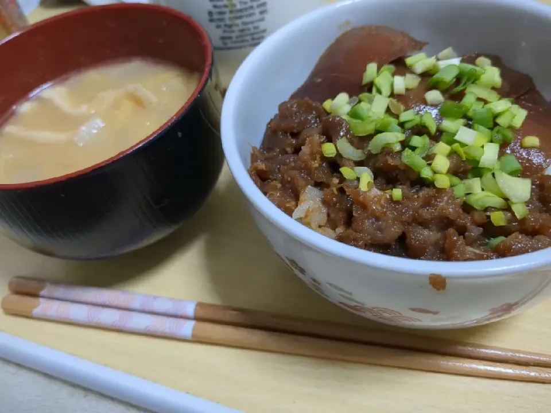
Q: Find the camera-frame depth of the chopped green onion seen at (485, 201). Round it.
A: approx. 0.28m
